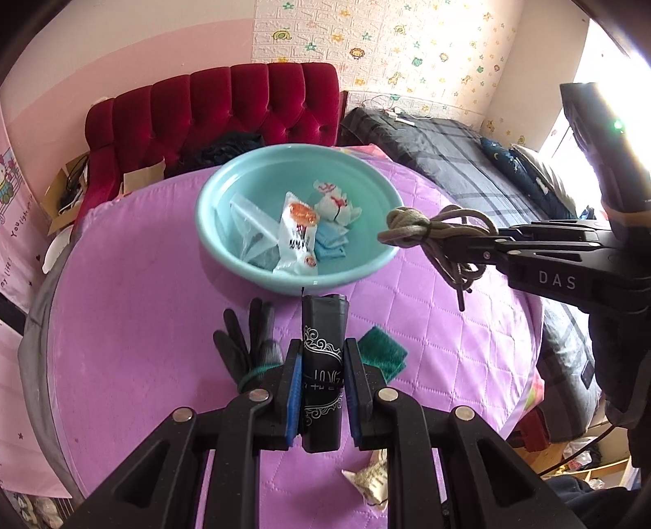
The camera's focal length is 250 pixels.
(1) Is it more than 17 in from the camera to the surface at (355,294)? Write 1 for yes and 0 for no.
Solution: 0
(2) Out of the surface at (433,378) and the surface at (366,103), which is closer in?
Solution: The surface at (433,378).
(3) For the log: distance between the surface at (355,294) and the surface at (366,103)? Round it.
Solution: Around 55 in.
